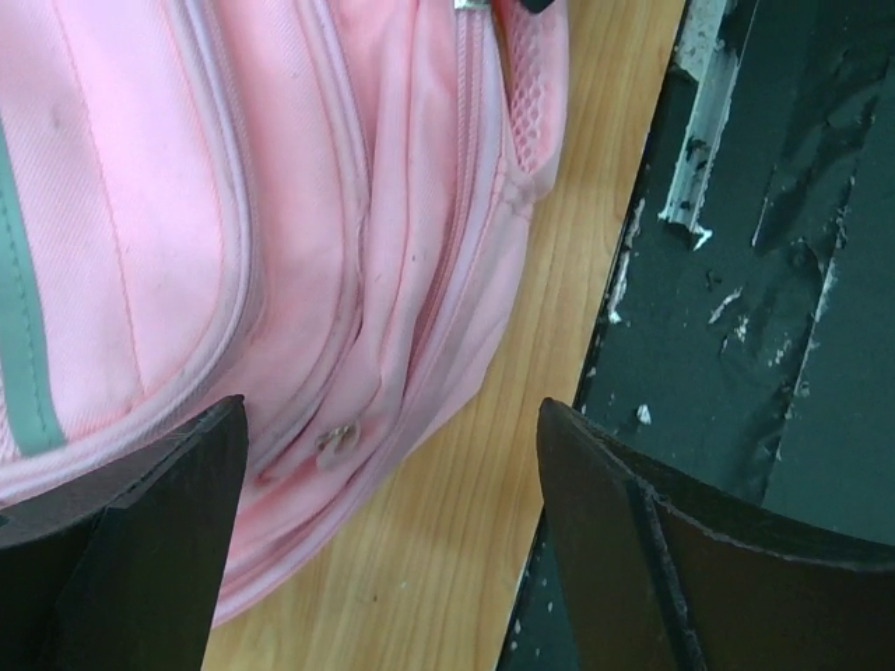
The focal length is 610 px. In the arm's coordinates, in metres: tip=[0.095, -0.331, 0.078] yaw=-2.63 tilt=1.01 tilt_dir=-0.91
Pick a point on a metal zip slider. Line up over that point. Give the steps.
Metal zip slider: at (334, 441)
Where the gripper would land: (409, 411)
Error right in the image ~ -0.019 m
Error up in the image ~ -0.008 m
Image right, in the arm's axes = (cos(yaw), sin(yaw)) = (cos(-2.63), sin(-2.63)) = (-0.872, -0.490)
Image up, in the arm's axes = (-sin(yaw), cos(yaw)) = (0.490, -0.872)
Move = error right * image right + error up * image up = -0.019 * (-0.872, -0.490) + (-0.008) * (0.490, -0.872) = (0.013, 0.016) m
Target = tip + move = (0.095, -0.331) + (0.013, 0.016) = (0.108, -0.315) m
Distance to move = sqrt(0.013**2 + 0.016**2) = 0.021 m
Lined up before moving (within 0.02 m)? 0.021 >= 0.02, so no
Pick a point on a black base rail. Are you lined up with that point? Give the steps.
Black base rail: at (802, 280)
Where the gripper would land: (409, 411)
Error right in the image ~ 0.118 m
Error up in the image ~ 0.044 m
Image right, in the arm's axes = (cos(yaw), sin(yaw)) = (cos(-2.63), sin(-2.63)) = (-0.872, -0.490)
Image up, in the arm's axes = (-sin(yaw), cos(yaw)) = (0.490, -0.872)
Move = error right * image right + error up * image up = 0.118 * (-0.872, -0.490) + 0.044 * (0.490, -0.872) = (-0.081, -0.096) m
Target = tip + move = (0.095, -0.331) + (-0.081, -0.096) = (0.014, -0.427) m
Distance to move = sqrt((-0.081)**2 + (-0.096)**2) = 0.126 m
Lined up (within 0.02 m)? 0.126 >= 0.02, so no
